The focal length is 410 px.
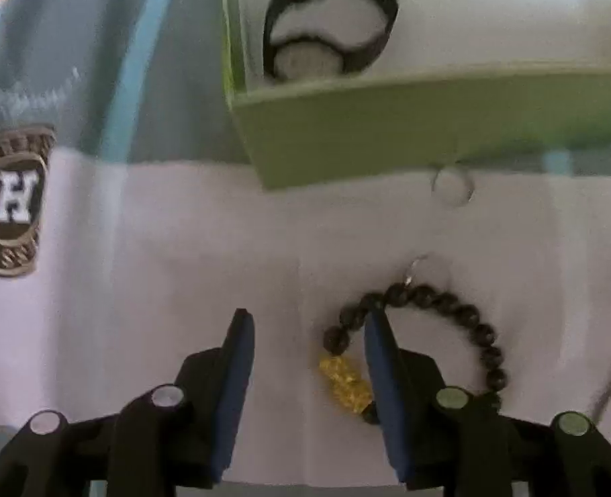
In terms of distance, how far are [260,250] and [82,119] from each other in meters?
0.10

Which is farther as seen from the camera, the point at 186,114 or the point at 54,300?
the point at 186,114

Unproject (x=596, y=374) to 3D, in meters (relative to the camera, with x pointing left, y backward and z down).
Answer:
(-0.122, -0.137, 0.056)

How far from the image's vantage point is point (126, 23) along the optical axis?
0.563 ft

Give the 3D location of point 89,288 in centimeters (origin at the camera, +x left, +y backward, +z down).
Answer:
(8.4, -14.6, 1.7)

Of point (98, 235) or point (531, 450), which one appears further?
point (98, 235)

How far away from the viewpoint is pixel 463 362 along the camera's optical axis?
142 millimetres

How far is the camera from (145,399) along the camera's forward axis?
78 mm

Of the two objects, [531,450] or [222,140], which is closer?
[531,450]

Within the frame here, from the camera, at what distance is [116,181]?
0.16m

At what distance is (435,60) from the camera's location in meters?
0.17

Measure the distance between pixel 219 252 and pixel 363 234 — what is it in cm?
5.4

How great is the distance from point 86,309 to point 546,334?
0.594 feet

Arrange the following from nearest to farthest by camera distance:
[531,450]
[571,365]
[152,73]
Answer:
[531,450]
[571,365]
[152,73]

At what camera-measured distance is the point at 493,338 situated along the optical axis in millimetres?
142

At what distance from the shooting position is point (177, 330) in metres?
0.15

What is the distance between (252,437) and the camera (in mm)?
138

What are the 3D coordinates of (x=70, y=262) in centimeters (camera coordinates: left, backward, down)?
(9.2, -14.3, 0.7)

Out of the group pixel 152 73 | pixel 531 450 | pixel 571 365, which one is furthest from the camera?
pixel 152 73

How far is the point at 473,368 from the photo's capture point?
141 mm

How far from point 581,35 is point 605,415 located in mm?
195

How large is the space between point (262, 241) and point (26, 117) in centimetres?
14.0

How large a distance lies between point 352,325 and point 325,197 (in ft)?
0.16
